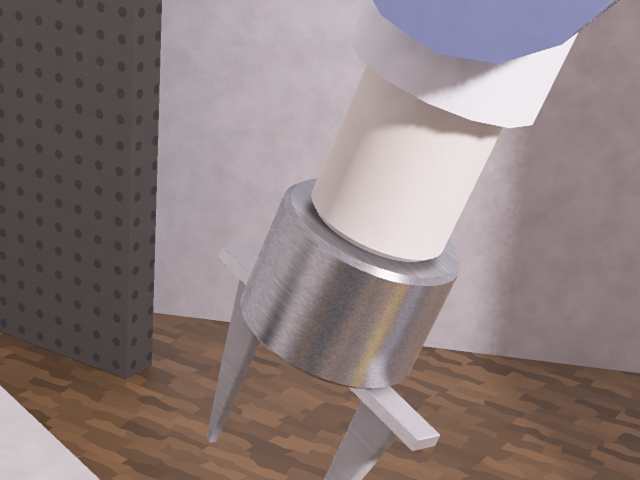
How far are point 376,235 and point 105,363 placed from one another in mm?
2257

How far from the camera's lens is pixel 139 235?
2.603m

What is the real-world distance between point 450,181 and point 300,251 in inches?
2.37

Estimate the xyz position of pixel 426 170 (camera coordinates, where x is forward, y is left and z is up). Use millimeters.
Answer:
(489, -38, 24)

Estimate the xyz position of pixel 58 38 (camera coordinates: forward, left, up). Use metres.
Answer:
(2.538, 0.479, 0.369)

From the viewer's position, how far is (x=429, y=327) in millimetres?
528

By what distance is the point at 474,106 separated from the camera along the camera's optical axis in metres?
0.468

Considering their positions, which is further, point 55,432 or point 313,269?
point 55,432

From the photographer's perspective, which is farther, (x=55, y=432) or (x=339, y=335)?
(x=55, y=432)

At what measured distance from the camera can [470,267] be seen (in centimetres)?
284.8

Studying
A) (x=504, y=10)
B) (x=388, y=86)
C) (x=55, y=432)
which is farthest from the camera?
(x=55, y=432)

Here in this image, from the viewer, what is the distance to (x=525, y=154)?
9.019ft

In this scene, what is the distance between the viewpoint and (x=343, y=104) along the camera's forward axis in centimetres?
276.9

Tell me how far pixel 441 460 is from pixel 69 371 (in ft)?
2.472

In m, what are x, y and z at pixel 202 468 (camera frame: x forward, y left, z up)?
(2.395, 0.203, -0.395)

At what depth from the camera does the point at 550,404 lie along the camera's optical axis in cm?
271.3

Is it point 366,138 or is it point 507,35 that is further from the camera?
point 366,138

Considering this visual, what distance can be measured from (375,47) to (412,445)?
0.147 meters

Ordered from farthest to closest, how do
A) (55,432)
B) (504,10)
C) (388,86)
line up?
(55,432) → (388,86) → (504,10)

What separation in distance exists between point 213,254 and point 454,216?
242.9 cm

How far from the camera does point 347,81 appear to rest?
2.751m

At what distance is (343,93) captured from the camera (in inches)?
108.69

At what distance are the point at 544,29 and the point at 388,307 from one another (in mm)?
124
